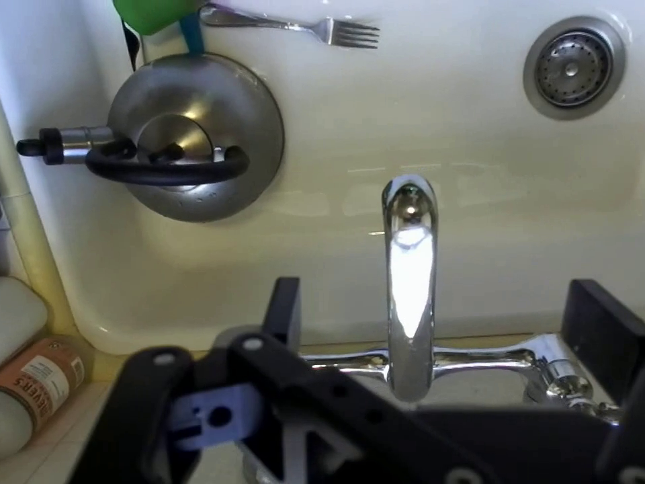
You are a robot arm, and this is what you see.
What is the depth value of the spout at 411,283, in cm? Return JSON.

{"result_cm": 26.2}

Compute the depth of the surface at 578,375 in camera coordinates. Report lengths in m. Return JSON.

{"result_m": 0.314}

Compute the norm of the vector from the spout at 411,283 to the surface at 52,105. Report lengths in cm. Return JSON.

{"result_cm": 44.2}

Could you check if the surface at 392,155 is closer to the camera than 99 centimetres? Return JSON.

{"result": true}

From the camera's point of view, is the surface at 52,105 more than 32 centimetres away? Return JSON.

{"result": true}

